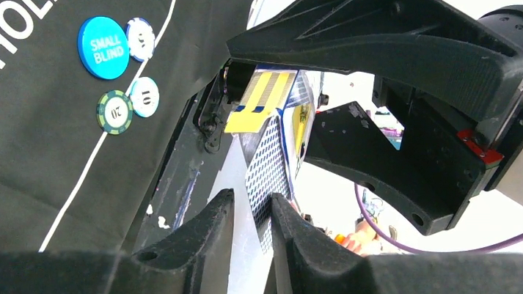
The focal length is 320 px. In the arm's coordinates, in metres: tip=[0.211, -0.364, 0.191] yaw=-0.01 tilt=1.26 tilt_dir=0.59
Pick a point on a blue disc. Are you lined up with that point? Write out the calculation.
Blue disc: at (102, 39)
Spot straight below the gripper: (250, 195)
Offset right in the image ≈ 0.086 m (as if seen from straight overhead; perspective puts the point's pixel left of the landing spot)
Offset up in the image ≈ 0.077 m
Image right, in the arm's axes = (cos(yaw), sin(yaw)) = (cos(-0.01), sin(-0.01)) = (1.000, -0.010)
Image up, in the arm's axes = (-sin(yaw), cos(yaw)) = (0.010, 1.000)
Move = offset right × image right + offset up × image up = 0.086 × (1.000, -0.010) + 0.077 × (0.010, 1.000) = (0.087, 0.076) m
Target = tip + move = (0.211, -0.364) + (0.087, 0.076) = (0.298, -0.288) m
Distance to move = √(0.087² + 0.076²) = 0.116 m
Lined up (within 0.02 m)? 0.116 ≥ 0.02, so no
